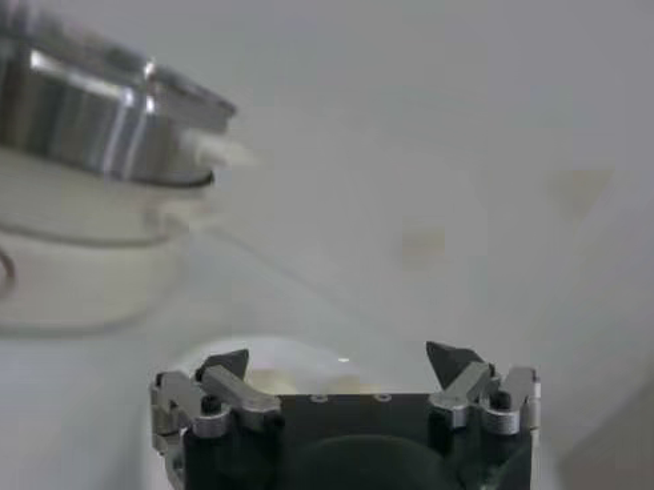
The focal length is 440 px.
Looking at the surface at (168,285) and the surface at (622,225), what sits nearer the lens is the surface at (168,285).
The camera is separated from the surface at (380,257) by 662 mm.
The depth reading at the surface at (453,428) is 147 mm.
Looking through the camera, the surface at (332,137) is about 651 mm away.
